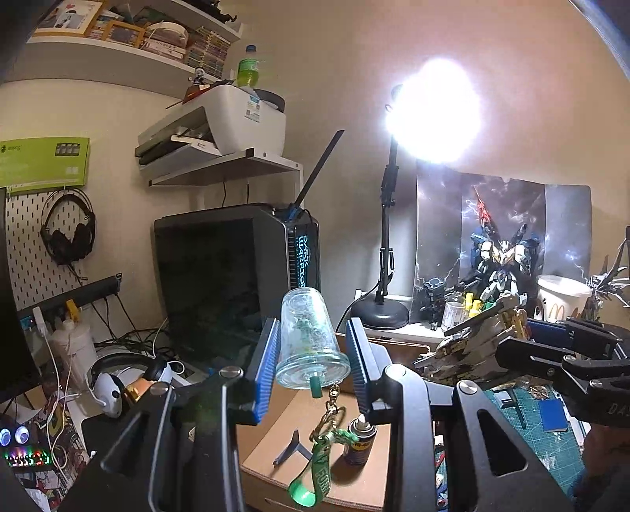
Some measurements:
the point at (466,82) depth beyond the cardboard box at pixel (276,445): 110 mm
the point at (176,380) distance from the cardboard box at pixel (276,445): 332 mm
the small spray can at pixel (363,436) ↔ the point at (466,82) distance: 882 mm
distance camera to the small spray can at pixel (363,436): 277 mm
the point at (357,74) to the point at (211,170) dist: 536 mm
